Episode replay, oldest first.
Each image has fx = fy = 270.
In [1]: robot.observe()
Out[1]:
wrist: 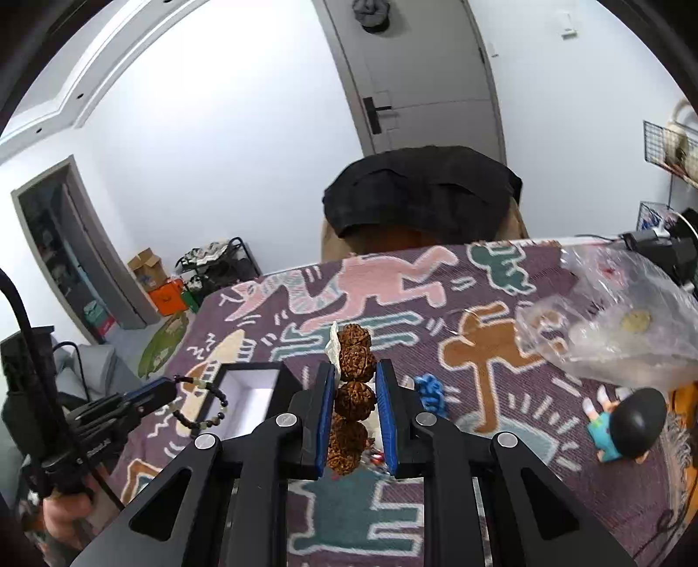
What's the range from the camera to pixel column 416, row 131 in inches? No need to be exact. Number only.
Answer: 52
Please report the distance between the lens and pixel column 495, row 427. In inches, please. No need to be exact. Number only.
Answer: 9
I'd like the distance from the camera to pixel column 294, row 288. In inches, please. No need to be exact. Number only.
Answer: 20
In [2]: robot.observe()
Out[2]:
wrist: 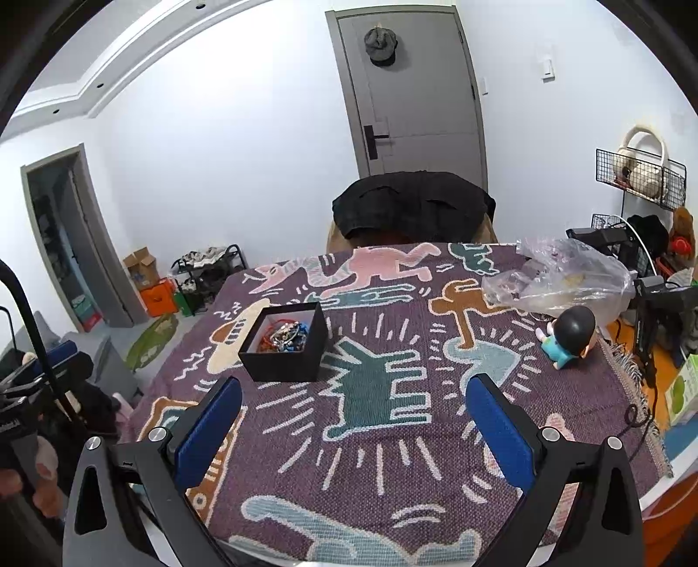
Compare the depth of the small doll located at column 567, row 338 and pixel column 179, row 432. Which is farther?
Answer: small doll located at column 567, row 338
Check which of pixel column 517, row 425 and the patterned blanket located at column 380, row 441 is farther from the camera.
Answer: patterned blanket located at column 380, row 441
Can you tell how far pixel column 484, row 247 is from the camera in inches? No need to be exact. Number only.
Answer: 22
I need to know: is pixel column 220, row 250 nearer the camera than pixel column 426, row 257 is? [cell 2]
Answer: No.
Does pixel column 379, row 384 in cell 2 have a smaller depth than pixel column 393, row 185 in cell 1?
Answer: Yes.
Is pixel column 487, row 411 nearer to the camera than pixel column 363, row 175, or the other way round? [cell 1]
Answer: pixel column 487, row 411
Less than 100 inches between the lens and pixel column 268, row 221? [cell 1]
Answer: Yes.
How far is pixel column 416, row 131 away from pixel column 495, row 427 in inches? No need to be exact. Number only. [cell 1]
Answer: 62
